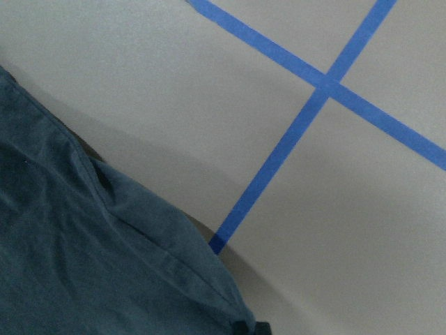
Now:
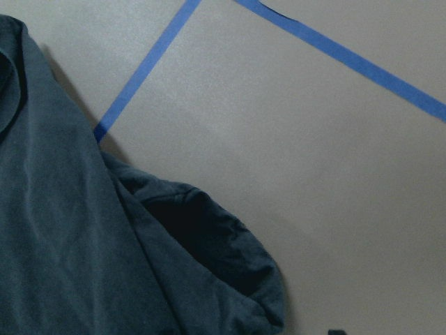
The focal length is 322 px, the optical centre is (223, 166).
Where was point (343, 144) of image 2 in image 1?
out of view
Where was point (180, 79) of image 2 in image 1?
out of view
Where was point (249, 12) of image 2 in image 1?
out of view
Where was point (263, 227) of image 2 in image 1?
out of view
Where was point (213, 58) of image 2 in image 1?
out of view
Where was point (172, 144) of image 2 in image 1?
out of view
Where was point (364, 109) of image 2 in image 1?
out of view
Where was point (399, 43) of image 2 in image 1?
out of view
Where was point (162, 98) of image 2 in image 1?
out of view
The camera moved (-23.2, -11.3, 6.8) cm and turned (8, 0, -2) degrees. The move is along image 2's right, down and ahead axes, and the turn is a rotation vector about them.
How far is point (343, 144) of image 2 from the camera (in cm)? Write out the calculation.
Same point in image 1: out of view, so can't triangulate
Estimated depth ≈ 20.0 cm
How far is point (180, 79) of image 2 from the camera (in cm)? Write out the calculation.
Same point in image 1: out of view, so can't triangulate
Estimated depth ≈ 22.7 cm
